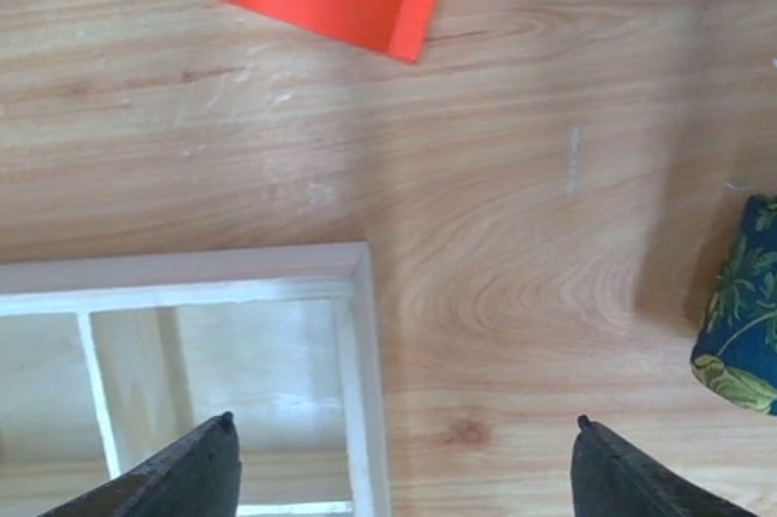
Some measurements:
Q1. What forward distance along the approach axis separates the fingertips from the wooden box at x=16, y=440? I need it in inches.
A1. 3 inches

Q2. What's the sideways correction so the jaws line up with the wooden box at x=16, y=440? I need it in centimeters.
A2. 15 centimeters left

